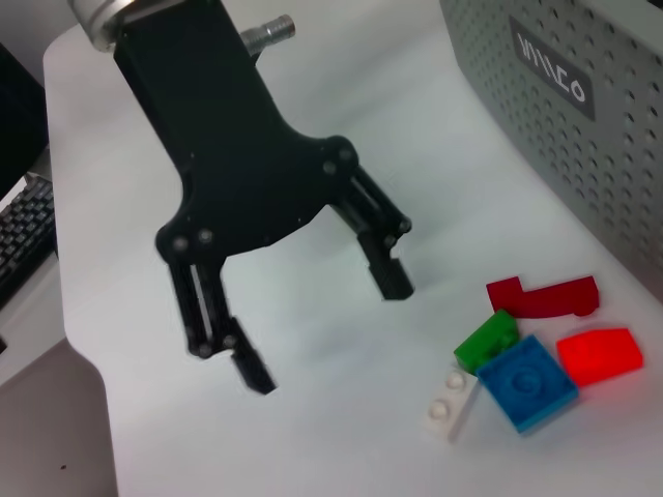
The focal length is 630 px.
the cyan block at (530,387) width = 3.1 cm
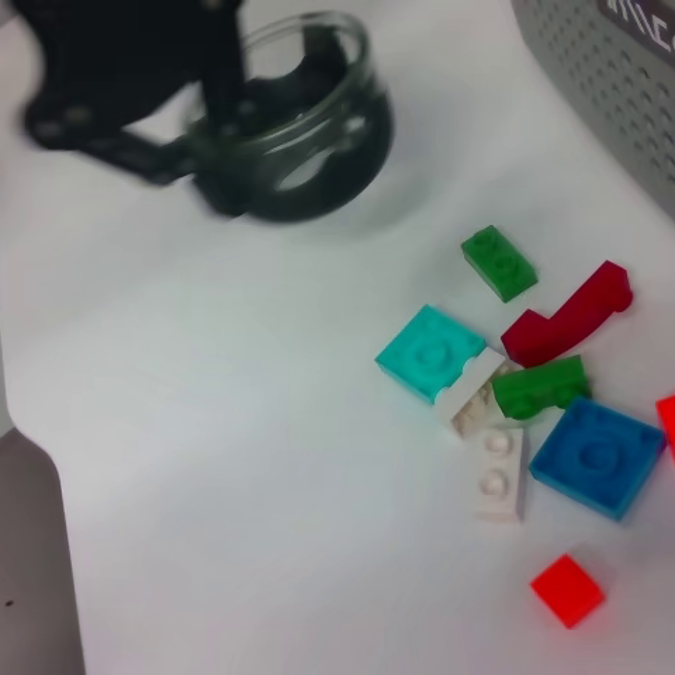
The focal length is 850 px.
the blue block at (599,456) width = 3.2 cm
